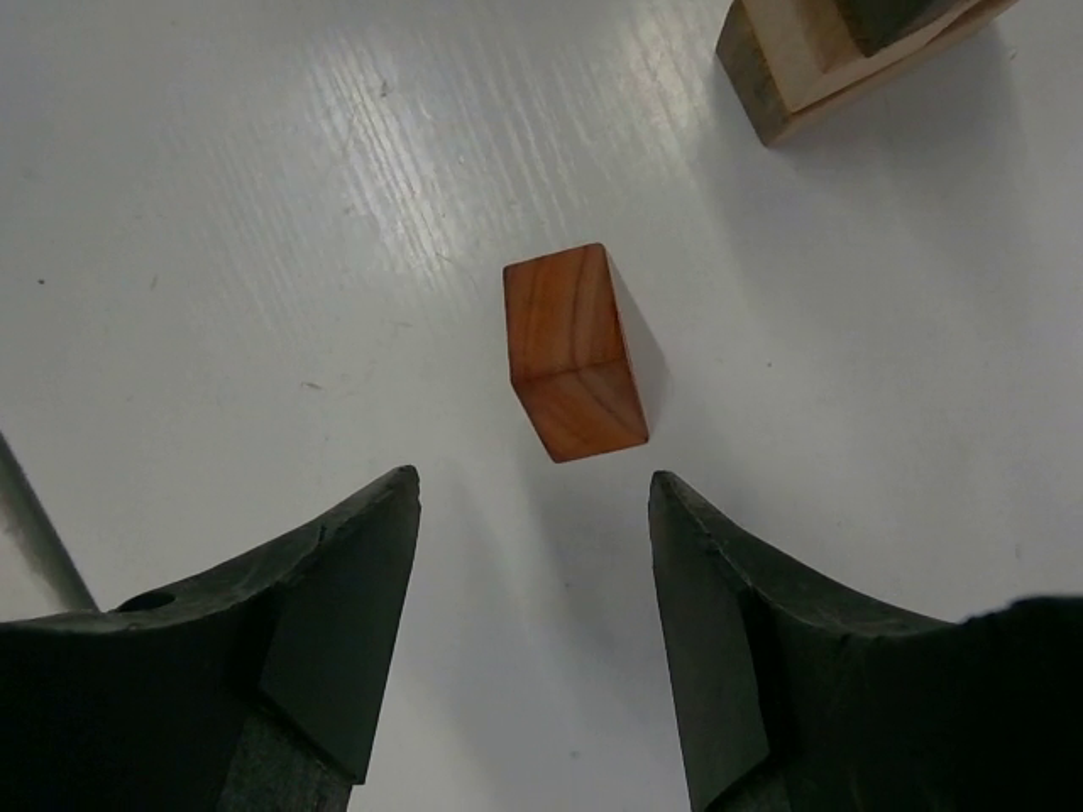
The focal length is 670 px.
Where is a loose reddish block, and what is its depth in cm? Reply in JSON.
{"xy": [572, 352], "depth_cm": 16.5}
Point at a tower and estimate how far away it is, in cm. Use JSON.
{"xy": [830, 51], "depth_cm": 11.6}
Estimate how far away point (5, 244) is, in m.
0.207
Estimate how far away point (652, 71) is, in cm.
17.6
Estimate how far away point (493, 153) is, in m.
0.184
